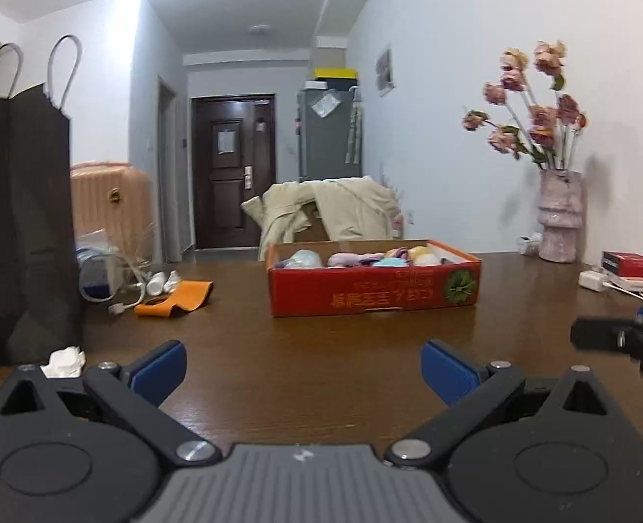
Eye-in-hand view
[request] Tell me the distance from the camera to the spot at pixel x=278, y=4. Use feet.
[reply] 9.7 ft.
[request] Tell me the distance from the camera to the spot at pixel x=123, y=247. Use feet.
[reply] 2.1 ft.
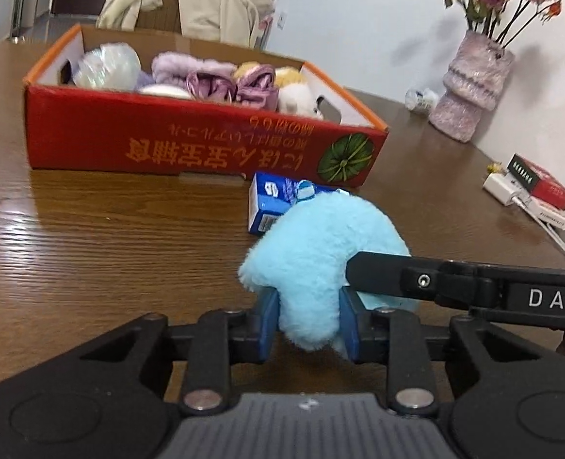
[request] Tell me the distance from the camera to the spot at pixel x=88, y=139. Use feet.
[reply] 0.8 ft.
[request] Tell me the distance from the camera to the spot at pixel x=49, y=297. Use feet.
[reply] 0.6 ft.
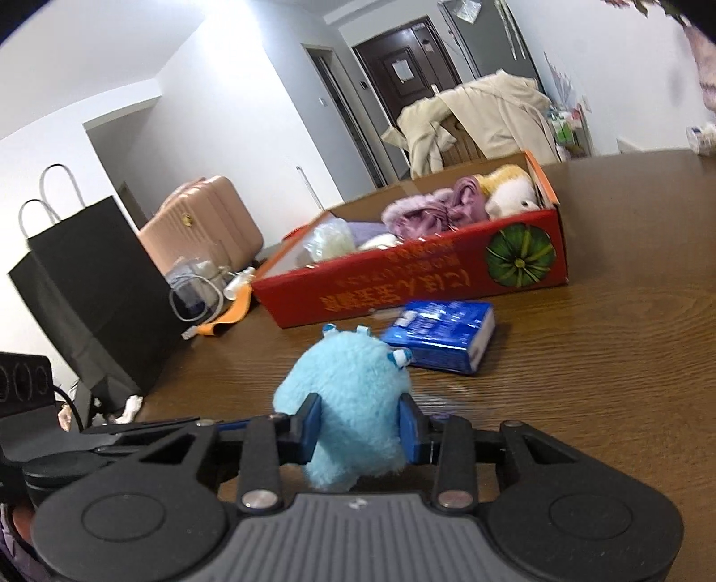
[request] Tell me the distance from the camera to the spot at pixel x=313, y=385. Use feet.
[reply] 0.5 ft.
[request] Tell me the distance from the camera to the spot at pixel x=270, y=212. Use feet.
[reply] 10.3 ft.
